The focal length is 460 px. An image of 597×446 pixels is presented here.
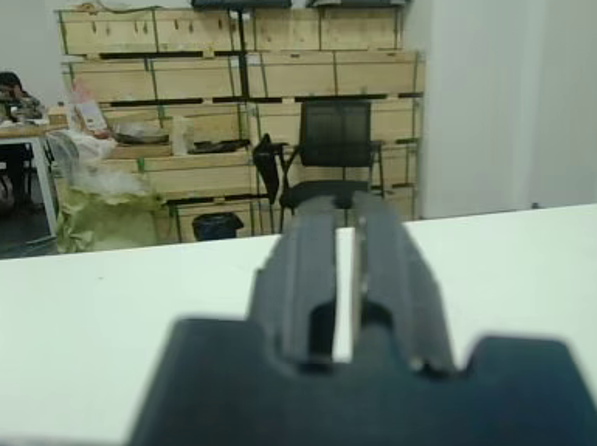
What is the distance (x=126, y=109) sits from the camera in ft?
9.15

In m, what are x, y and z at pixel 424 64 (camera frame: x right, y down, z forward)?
(0.746, -0.944, 2.701)

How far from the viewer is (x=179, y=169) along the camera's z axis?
265.2 centimetres

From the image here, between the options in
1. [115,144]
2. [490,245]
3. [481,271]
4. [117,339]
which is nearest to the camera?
[117,339]

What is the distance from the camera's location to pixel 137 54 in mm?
2773

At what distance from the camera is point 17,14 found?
3443 mm

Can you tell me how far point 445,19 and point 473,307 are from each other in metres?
2.58

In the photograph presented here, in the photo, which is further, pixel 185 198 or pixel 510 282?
pixel 185 198

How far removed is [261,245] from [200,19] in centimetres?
243.1

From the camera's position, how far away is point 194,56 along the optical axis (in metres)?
2.75

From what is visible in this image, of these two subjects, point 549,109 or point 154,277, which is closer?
point 154,277

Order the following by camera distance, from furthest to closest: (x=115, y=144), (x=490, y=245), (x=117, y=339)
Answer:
(x=115, y=144) > (x=490, y=245) > (x=117, y=339)

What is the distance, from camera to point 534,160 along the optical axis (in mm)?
2809

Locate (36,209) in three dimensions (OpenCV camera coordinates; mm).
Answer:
(-1978, -95, 3672)

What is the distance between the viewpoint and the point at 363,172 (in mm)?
2785

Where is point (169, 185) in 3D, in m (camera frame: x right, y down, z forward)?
(-0.719, -0.211, 2.663)

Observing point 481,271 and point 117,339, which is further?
point 481,271

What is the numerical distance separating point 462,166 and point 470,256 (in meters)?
2.44

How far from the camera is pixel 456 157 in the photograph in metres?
2.81

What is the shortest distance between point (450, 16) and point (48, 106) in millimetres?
2869

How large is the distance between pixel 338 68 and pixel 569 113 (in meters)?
1.46

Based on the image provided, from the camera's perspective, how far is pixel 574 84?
8.796ft

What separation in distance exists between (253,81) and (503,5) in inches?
59.13
